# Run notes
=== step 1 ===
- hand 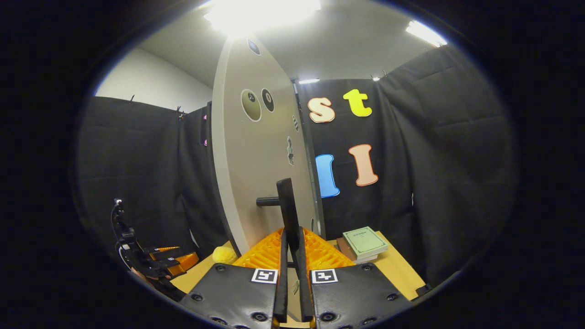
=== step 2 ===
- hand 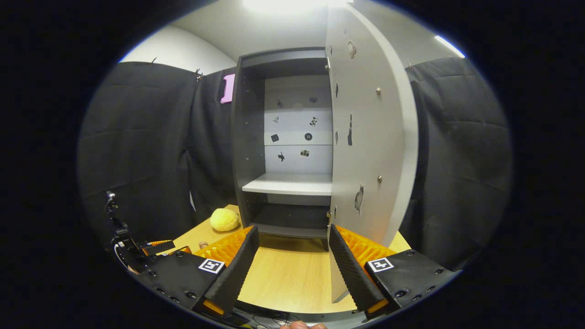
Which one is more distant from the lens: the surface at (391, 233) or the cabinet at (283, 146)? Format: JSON {"value": "cabinet at (283, 146)"}
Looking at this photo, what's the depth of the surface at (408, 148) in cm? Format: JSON {"value_cm": 8.2}
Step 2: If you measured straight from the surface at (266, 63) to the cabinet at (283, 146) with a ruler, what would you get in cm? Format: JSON {"value_cm": 49.6}
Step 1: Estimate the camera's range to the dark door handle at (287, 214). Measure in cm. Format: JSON {"value_cm": 11.3}
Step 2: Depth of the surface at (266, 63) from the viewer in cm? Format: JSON {"value_cm": 45.5}
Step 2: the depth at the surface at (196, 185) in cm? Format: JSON {"value_cm": 107.4}
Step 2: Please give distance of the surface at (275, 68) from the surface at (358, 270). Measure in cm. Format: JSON {"value_cm": 77.5}
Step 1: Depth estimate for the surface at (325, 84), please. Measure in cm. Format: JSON {"value_cm": 97.4}
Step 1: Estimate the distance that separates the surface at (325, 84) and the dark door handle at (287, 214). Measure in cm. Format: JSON {"value_cm": 120.7}
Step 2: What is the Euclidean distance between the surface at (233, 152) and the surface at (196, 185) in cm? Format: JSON {"value_cm": 88.0}
